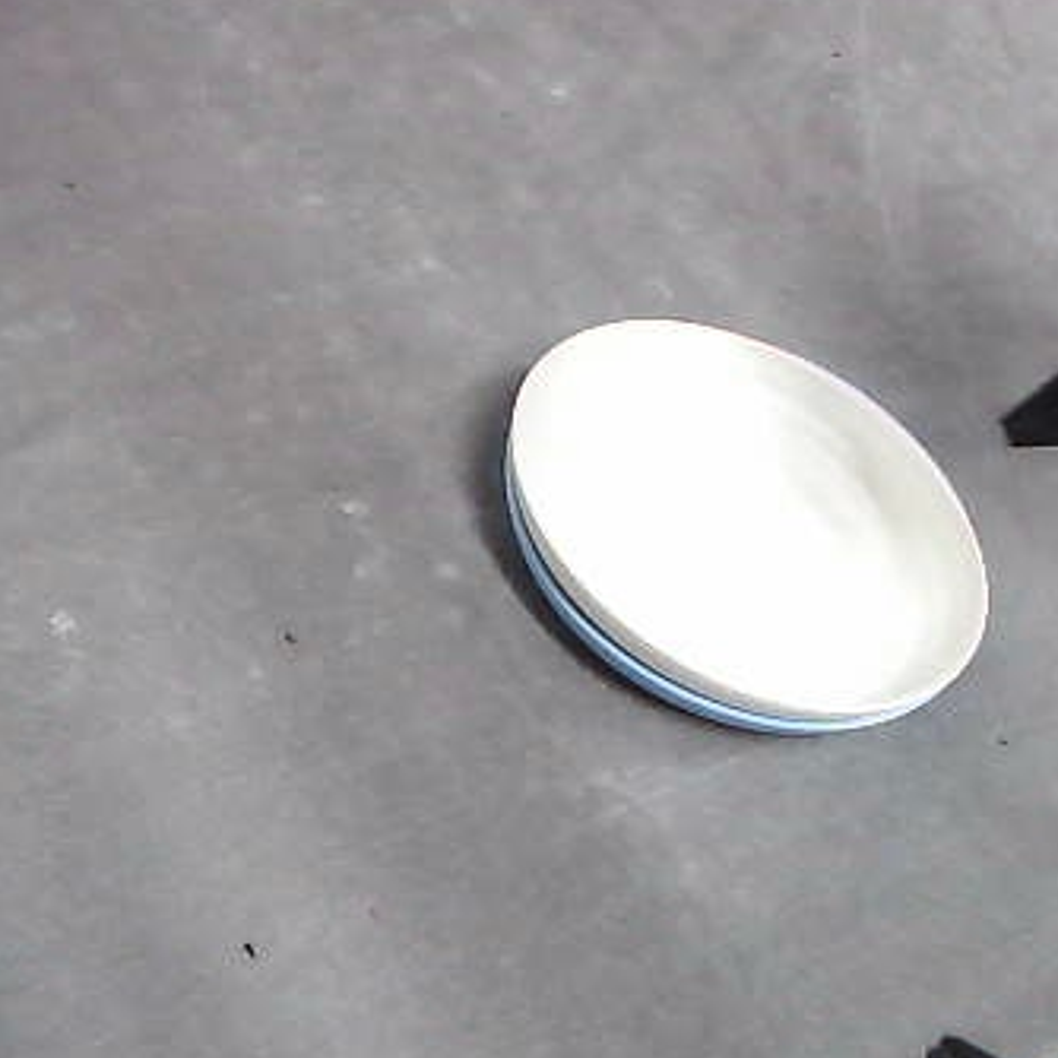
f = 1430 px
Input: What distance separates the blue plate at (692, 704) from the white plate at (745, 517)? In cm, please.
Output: The 3D distance between the blue plate at (692, 704) and the white plate at (745, 517) comes to 10.8cm.
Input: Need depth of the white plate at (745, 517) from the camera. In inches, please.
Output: The distance from the camera to the white plate at (745, 517) is 23.2in.
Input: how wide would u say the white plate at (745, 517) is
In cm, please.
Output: The width across the white plate at (745, 517) works out to 19.9cm.
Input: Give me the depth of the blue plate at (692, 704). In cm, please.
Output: In camera coordinates, the blue plate at (692, 704) has a depth of 52.3cm.
